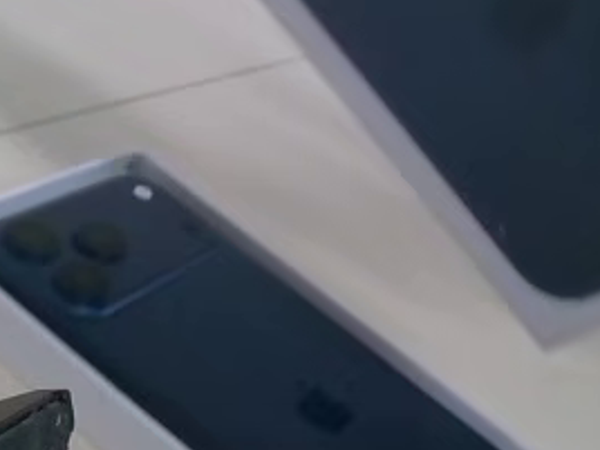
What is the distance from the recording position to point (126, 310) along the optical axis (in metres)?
0.23

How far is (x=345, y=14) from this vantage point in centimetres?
16.5

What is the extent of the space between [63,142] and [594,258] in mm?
205

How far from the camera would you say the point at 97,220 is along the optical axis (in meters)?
0.26

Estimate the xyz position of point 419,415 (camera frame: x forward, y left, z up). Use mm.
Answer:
(252, -35, -55)

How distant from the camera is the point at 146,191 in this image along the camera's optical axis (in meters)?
0.28

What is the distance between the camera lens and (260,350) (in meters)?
0.25

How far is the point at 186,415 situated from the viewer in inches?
8.36

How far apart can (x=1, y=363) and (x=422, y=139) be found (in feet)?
0.40

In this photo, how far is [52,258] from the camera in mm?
235

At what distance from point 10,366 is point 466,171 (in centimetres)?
12.6

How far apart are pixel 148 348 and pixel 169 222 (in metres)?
0.06

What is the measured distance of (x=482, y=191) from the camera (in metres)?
0.17

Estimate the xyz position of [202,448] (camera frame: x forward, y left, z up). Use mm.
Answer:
(206, 23, -54)

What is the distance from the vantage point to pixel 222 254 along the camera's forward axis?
0.888 feet

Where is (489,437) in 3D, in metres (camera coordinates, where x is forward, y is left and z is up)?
(0.257, -0.056, -0.064)

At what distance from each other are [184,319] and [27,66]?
0.15 metres
